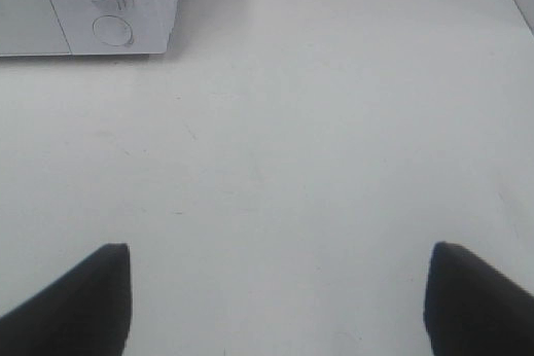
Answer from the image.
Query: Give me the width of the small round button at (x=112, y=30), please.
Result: ~1.4 inches
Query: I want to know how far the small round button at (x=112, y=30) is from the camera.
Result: ~19.2 inches
